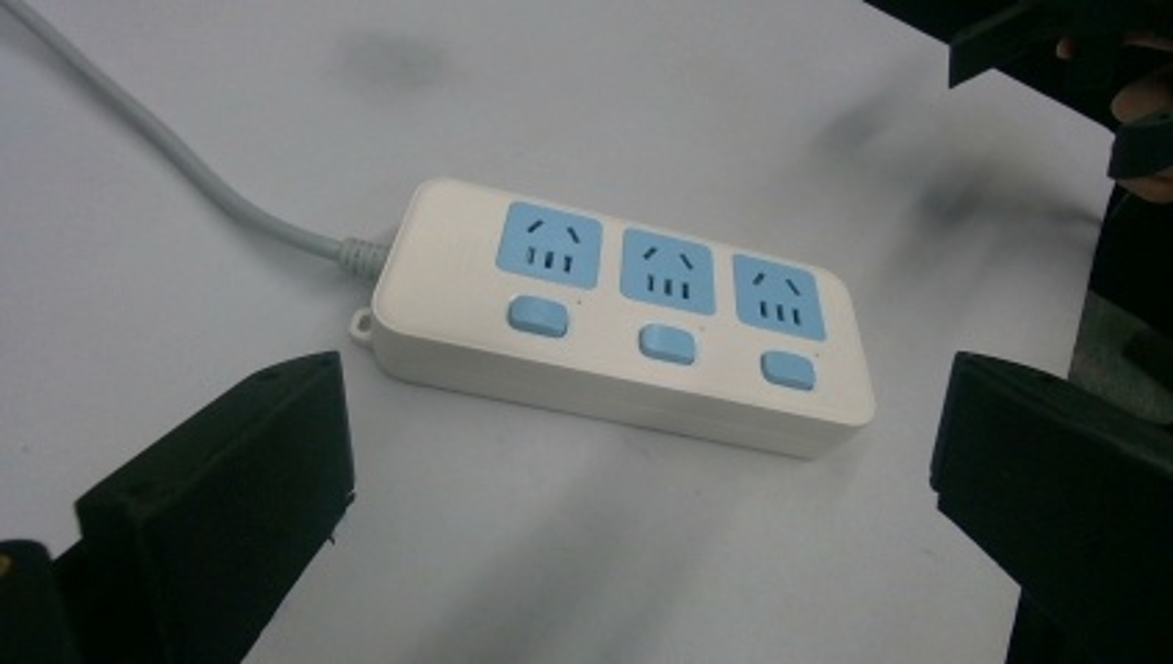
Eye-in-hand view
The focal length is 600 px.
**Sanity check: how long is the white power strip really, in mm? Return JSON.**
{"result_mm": 164}

